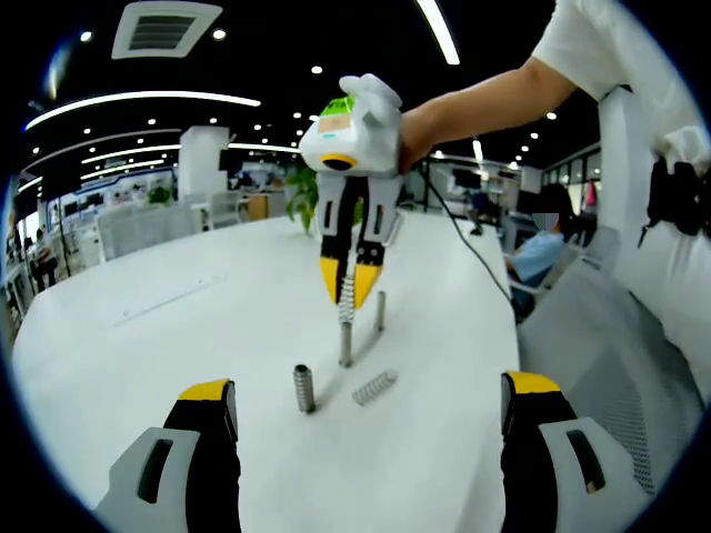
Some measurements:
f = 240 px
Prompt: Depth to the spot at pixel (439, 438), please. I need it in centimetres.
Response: 16.7

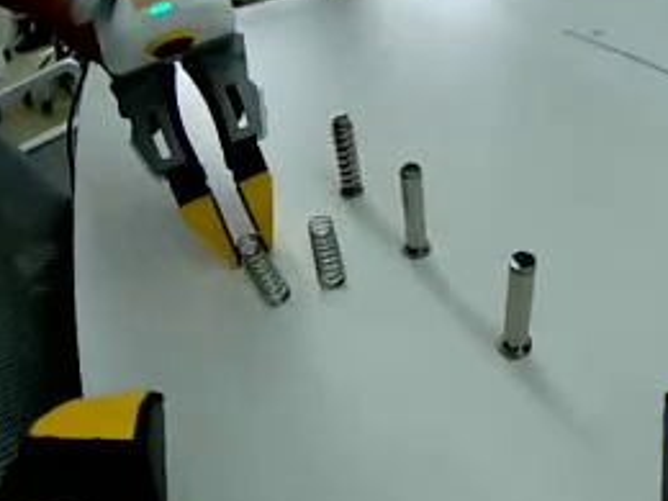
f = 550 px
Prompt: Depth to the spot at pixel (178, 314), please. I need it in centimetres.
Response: 30.8

